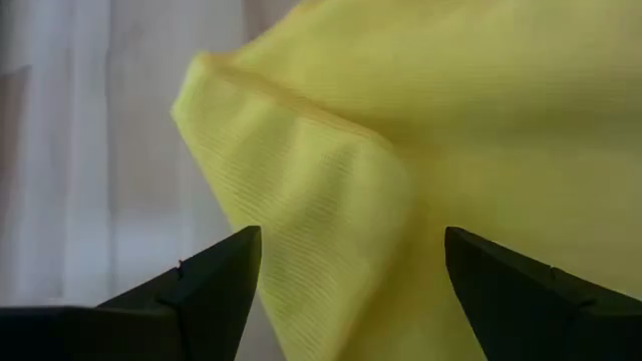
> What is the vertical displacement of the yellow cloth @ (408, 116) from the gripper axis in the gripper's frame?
Up 4 centimetres
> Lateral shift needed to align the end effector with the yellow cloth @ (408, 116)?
Right 2 centimetres
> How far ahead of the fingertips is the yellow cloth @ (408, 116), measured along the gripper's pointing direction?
About 3 centimetres
